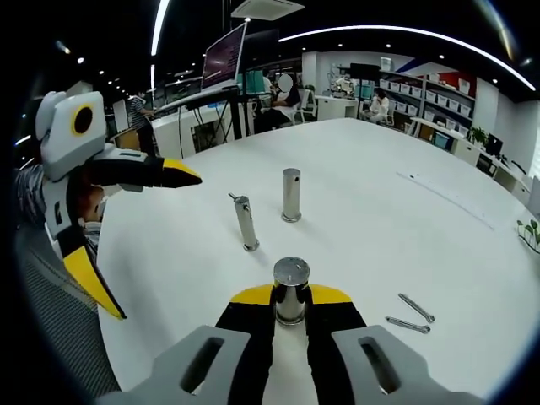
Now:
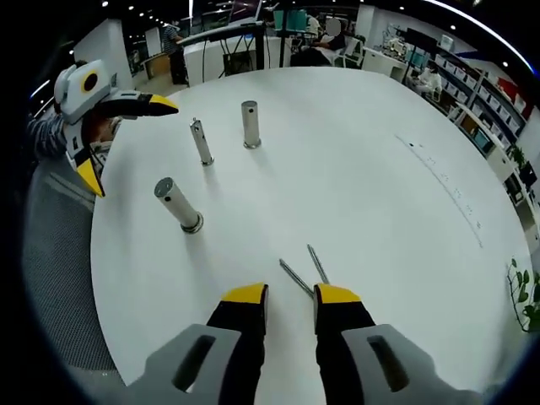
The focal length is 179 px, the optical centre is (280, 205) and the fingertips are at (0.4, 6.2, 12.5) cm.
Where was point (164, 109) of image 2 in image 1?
[182, 178]
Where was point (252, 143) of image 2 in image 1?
[293, 216]
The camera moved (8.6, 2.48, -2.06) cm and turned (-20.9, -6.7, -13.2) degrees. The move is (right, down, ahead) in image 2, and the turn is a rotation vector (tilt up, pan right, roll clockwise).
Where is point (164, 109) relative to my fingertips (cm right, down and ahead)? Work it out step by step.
In image 1: (182, 178)
Lens distortion: too large to triangulate
Depth by eye ≈ 17.7 cm
Right of the camera ≈ -15.7 cm
Down from the camera ≈ -13.1 cm
Offset = (right, down, depth) - fingertips = (-15.7, -13.1, 17.7) - (0.4, 6.2, 12.5) = (-16.1, -19.3, 5.2) cm
Would the fingertips close on that exact spot? no
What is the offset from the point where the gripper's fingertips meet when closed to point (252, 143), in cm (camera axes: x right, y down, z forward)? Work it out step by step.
In image 1: (293, 216)
Lens distortion: small
Without the rotation = (293, 216) rotated by (20.9, 6.7, 13.2) degrees = (320, 155)
Parallax in x = 320 - 252 = 68 px
Pixels from centre = 320 - 280 = 40 px
Depth = (focal length * move right - pixels from centre * move ahead) / parallax = (179 * 8.6 - 40 * (-2.06)) / 68 = (1539.4 - (-82.4)) / 68 = 1621.8 / 68 = 23.8 cm
Right of the camera ≈ -3.9 cm
Down from the camera ≈ -8.7 cm
Offset = (right, down, depth) - fingertips = (-3.9, -8.7, 23.8) - (0.4, 6.2, 12.5) = (-4.3, -14.9, 11.3) cm
Would the fingertips close on that exact spot? no
